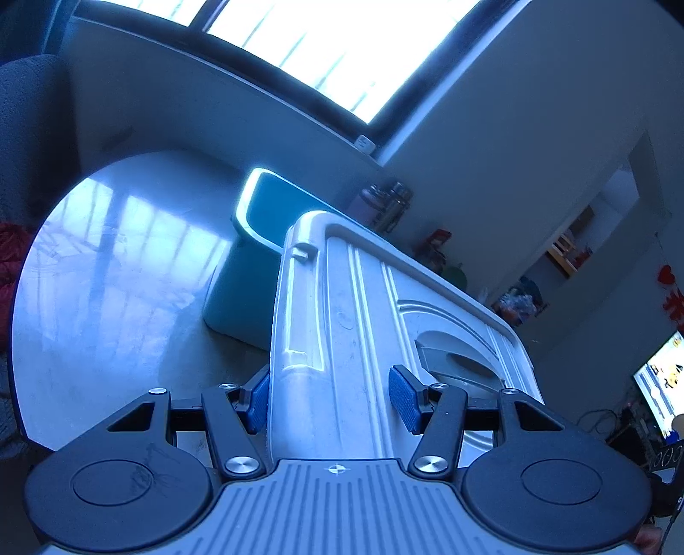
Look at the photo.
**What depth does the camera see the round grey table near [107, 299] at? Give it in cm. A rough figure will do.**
32

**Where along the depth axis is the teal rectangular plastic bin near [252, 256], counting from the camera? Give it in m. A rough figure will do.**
0.36

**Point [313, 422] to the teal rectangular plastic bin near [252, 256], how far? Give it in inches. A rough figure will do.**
11

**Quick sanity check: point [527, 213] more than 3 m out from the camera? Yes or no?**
No.

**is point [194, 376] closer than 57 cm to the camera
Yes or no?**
Yes.

